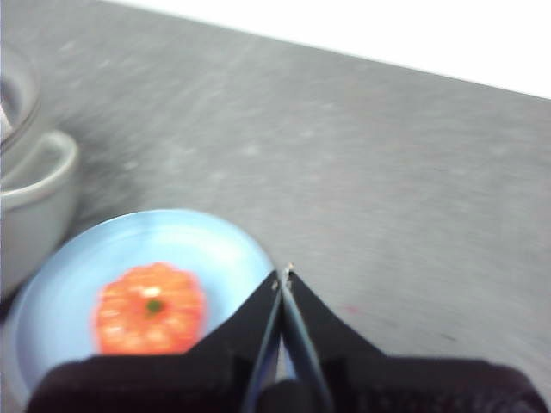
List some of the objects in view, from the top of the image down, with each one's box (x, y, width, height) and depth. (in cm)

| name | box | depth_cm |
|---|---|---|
| gray metal pot | [0, 45, 78, 253] | 28.0 |
| blue plate | [4, 210, 270, 194] | 30.3 |
| orange toy pumpkin | [94, 262, 111, 92] | 26.9 |

